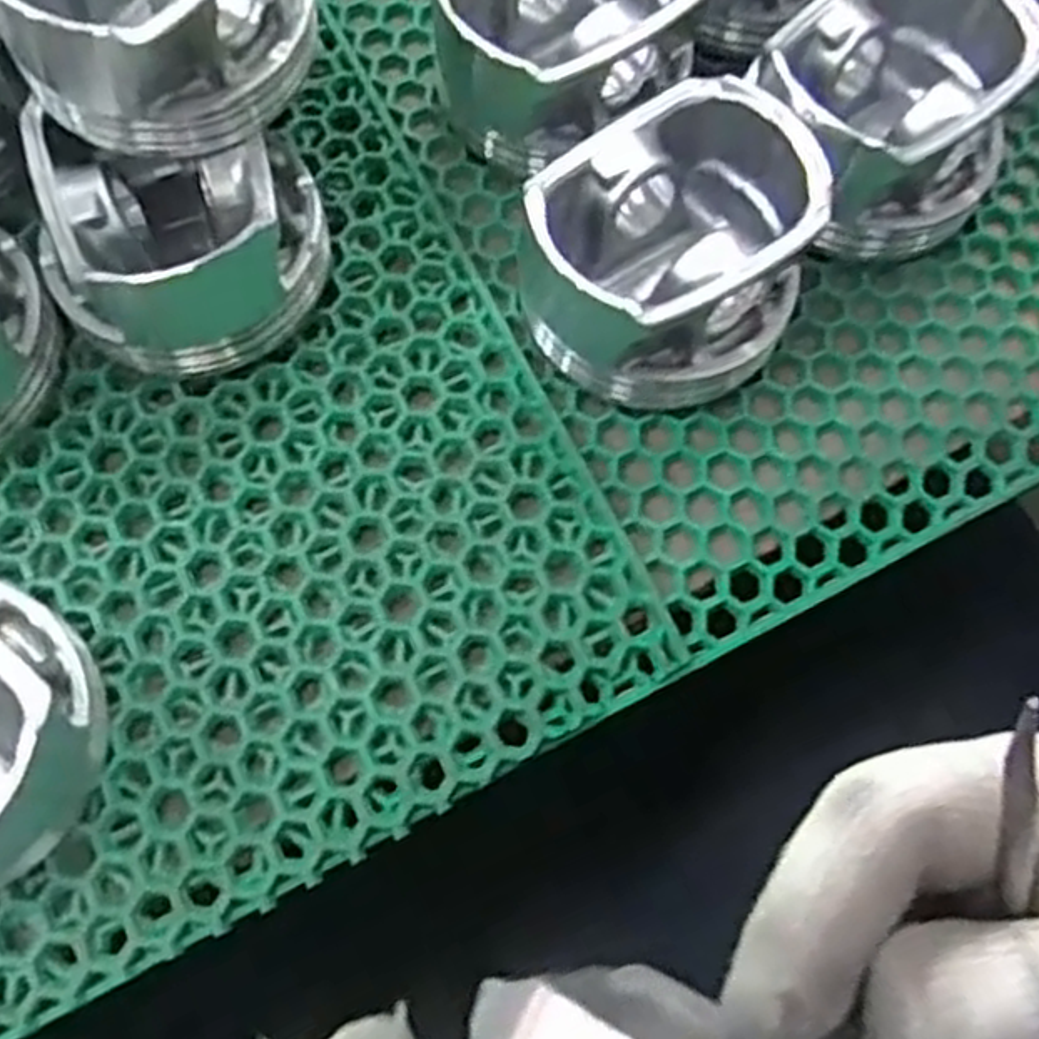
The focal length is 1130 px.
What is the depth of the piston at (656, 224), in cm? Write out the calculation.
Opposite edges: (688, 80), (688, 410)
Real span: about 8.8 cm
Span in the image = 410 - 80 = 330 px
Distance from the camera = focal length * real span / span in the image = 1130 * 8.8 / 330 = 30.1 cm
